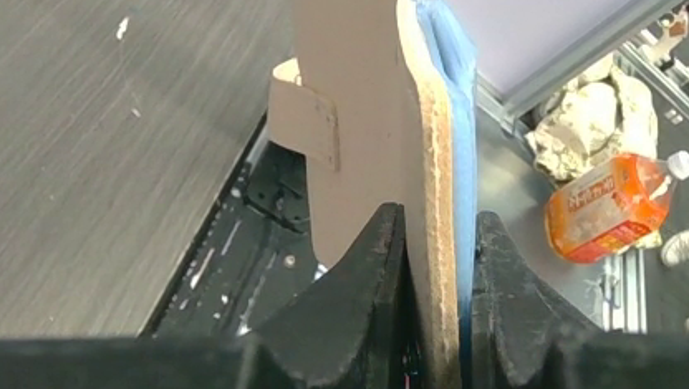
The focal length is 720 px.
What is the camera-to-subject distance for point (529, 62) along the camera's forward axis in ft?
3.07

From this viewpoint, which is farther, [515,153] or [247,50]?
[515,153]

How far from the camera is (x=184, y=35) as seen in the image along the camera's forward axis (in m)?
0.71

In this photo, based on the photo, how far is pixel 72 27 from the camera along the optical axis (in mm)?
644

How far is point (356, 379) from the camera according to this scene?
0.07 m

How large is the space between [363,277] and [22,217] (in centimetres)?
50.3

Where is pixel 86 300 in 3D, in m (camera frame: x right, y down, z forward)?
(-0.181, 0.074, 0.549)

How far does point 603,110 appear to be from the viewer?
3.180 feet

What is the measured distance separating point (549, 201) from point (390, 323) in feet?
2.92

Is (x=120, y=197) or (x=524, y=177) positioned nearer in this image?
(x=120, y=197)

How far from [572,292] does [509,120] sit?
0.25 metres

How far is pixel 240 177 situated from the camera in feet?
2.23

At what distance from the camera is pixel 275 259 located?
0.66 meters

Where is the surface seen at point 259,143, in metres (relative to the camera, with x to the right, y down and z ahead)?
(-0.080, -0.051, 0.710)

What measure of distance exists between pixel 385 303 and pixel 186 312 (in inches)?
20.31

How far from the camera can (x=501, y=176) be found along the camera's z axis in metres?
0.92

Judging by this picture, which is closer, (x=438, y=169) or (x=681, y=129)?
(x=438, y=169)
